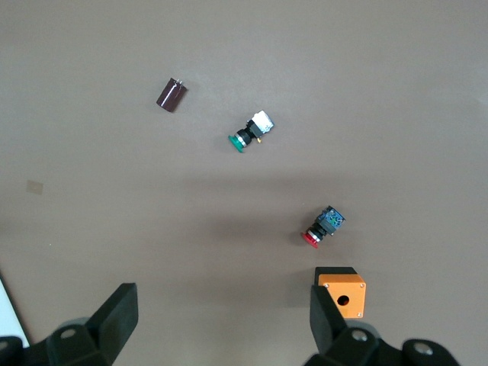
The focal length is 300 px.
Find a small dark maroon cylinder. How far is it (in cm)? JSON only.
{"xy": [168, 101], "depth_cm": 50.1}
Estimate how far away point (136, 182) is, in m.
0.553
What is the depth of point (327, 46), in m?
0.508
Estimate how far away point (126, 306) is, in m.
0.136
